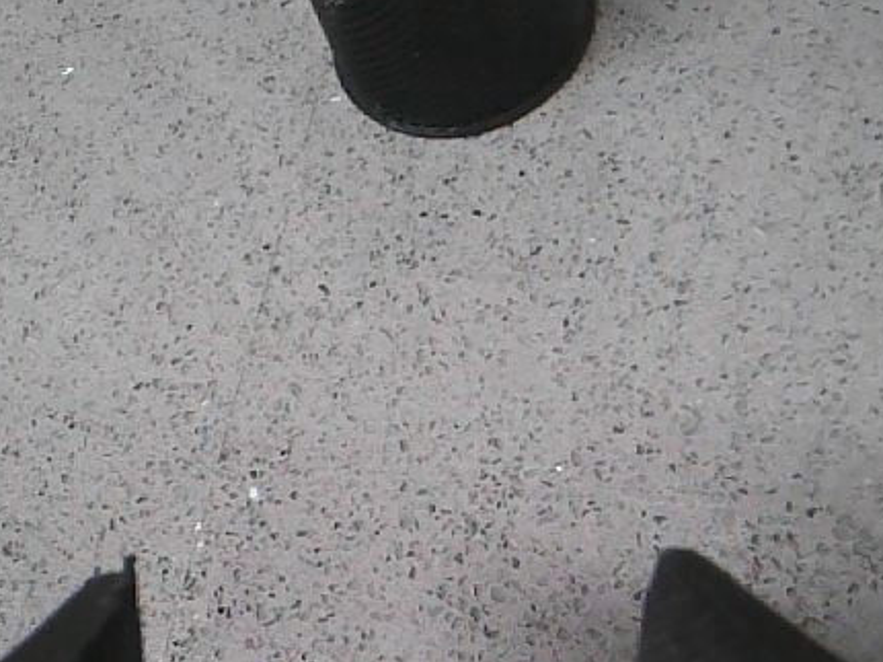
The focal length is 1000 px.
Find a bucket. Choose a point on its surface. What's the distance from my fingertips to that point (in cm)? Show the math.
Where the fingertips would meet: at (399, 638), depth ≈ 11.7 cm
Bucket: at (438, 7), depth ≈ 26.0 cm
Forward = object depth - fingertip depth = 26.0 - 11.7 = 14.3 cm
Right of the fingertips ≈ 1.1 cm
Down from the fingertips ≈ -12.4 cm
Distance = sqrt(forward^2 + right^2 + down^2) = sqrt(14.3^2 + 1.1^2 + (-12.4)^2) = 19.0 cm
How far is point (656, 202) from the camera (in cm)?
27.7
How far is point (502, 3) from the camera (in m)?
0.264
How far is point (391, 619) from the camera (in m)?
0.252
